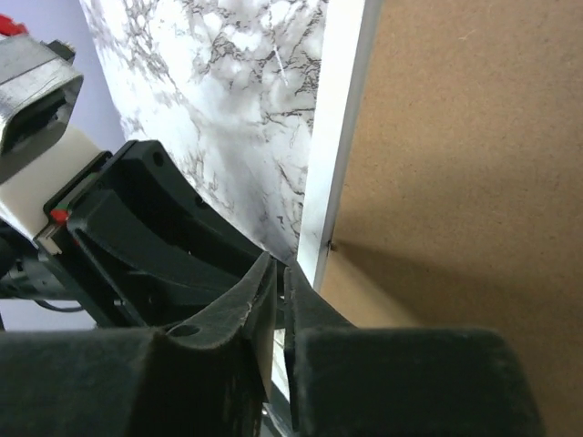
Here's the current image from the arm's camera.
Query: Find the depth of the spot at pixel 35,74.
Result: 12.1 centimeters
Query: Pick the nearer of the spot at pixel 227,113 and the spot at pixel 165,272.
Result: the spot at pixel 165,272
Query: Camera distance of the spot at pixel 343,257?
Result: 15.3 centimeters
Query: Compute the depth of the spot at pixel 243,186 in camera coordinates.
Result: 24.6 centimeters
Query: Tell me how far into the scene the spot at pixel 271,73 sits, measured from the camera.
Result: 17.0 centimeters
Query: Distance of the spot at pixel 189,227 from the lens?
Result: 19.3 centimeters
